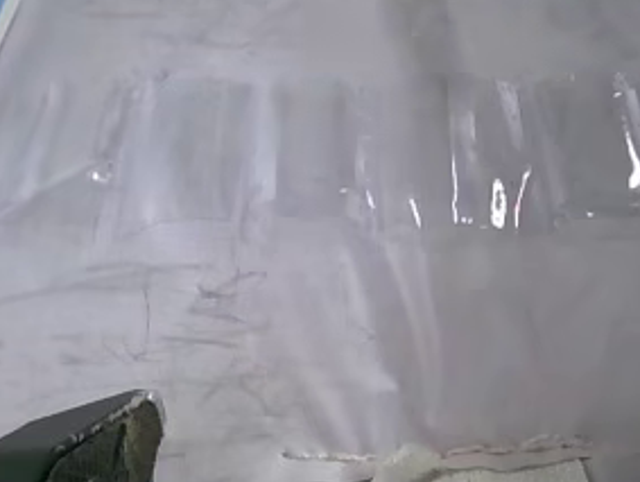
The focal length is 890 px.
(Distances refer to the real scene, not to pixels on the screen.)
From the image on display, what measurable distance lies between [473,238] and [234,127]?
0.047 meters

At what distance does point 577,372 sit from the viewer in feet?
0.352

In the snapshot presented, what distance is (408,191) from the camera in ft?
0.438

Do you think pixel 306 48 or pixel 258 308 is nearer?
pixel 258 308

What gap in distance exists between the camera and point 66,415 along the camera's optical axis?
0.305ft

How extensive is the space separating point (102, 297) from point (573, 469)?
0.223ft

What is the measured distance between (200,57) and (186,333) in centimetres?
6.3

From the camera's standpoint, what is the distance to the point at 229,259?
0.422 feet

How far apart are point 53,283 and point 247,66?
5.5cm

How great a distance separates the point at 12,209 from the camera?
142 millimetres

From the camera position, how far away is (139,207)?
0.455ft

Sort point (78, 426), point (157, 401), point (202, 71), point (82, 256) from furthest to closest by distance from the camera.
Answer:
point (202, 71)
point (82, 256)
point (157, 401)
point (78, 426)

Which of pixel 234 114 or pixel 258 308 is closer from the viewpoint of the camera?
pixel 258 308

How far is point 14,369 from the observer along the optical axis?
119 mm

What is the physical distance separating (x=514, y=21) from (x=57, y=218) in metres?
0.086

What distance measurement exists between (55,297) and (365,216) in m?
0.046

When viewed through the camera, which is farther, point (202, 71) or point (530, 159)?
point (202, 71)

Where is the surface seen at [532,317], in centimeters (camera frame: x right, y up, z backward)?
(2.8, -1.0, -11.4)

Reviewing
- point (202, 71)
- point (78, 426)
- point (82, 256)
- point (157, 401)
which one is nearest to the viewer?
point (78, 426)

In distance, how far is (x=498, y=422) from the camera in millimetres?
104

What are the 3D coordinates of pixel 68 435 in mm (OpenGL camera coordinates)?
(-23, -18, -81)

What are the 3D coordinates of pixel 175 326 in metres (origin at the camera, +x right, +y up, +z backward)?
(-0.020, -0.012, -0.121)

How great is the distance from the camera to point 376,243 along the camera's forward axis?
0.416 ft
